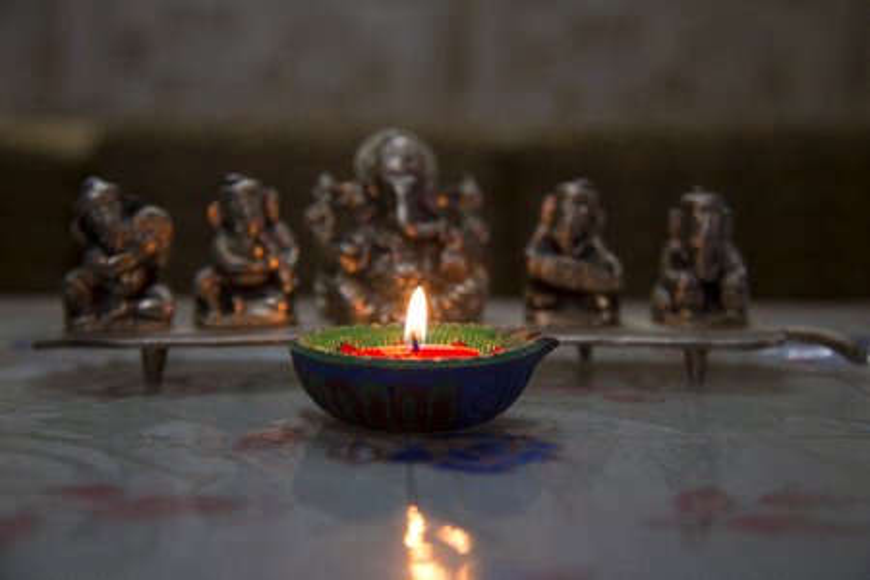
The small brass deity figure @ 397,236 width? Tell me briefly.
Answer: A grasp on the small brass deity figure @ 397,236 requires a jaw opening of about 2.8in.
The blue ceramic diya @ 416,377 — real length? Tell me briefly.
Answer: In real life, the blue ceramic diya @ 416,377 is about 2.8in long.
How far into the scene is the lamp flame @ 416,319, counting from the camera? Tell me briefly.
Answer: From the viewpoint of this photo, the lamp flame @ 416,319 is 15.8in away.
